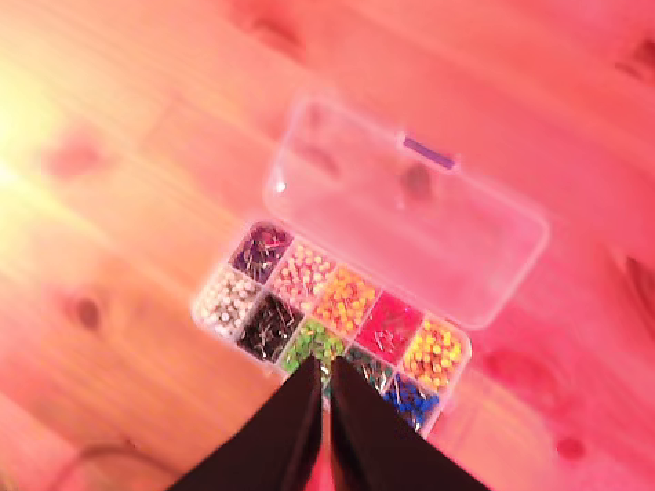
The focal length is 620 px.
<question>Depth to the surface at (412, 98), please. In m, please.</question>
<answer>Around 0.346 m.</answer>
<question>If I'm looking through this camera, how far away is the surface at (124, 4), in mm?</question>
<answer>It's 363 mm away.</answer>
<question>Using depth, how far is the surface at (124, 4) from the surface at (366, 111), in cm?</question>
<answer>Somewhere around 15.5 cm.</answer>
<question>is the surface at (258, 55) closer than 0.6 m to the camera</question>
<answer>Yes.</answer>
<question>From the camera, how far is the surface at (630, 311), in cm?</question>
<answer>Approximately 31.4 cm.</answer>
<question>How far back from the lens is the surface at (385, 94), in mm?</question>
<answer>Depth: 346 mm.</answer>
